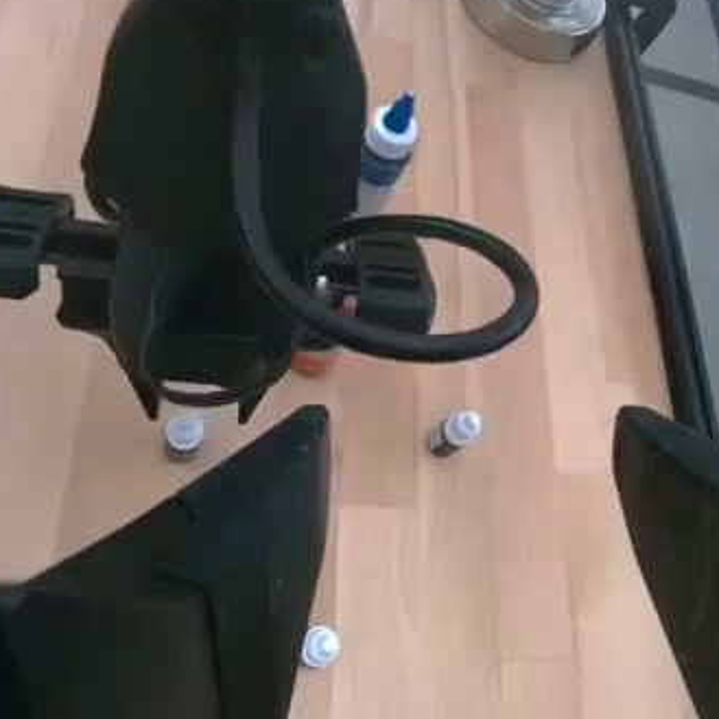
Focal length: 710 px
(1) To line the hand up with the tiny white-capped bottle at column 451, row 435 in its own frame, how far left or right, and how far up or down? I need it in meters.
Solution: Shift 0.02 metres right and 0.15 metres down.
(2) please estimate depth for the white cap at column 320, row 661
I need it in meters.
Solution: About 0.32 metres from the camera.
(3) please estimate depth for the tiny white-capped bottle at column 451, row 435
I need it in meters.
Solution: About 0.40 metres from the camera.
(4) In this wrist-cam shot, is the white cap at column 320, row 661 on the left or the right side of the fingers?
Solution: Should be left.
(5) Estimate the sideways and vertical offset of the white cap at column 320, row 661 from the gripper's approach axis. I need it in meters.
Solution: Shift 0.04 metres left and 0.20 metres down.
